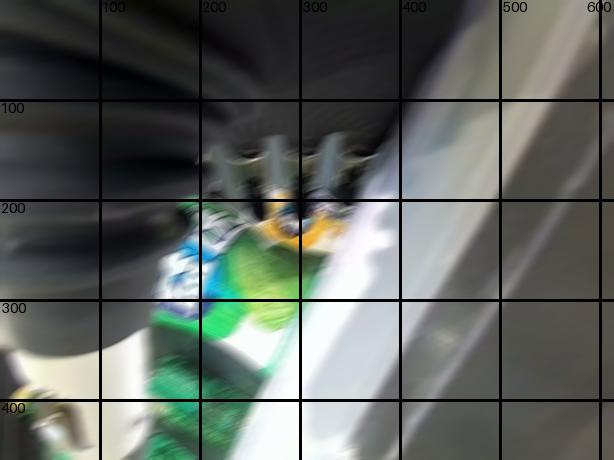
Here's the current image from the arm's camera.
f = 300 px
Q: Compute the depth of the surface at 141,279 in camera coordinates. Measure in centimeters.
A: 6.0 cm
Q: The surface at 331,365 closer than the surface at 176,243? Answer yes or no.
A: No
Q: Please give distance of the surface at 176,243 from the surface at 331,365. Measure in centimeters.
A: 5.4 cm
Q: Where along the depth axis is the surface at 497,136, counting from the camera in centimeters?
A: 6.0 cm
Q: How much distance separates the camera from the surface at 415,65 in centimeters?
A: 6.5 cm
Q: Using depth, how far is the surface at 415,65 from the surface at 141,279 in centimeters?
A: 7.2 cm
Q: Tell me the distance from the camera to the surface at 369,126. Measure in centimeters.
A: 8.5 cm
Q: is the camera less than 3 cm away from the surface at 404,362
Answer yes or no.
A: No
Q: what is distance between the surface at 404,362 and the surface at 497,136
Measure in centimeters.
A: 5.4 cm
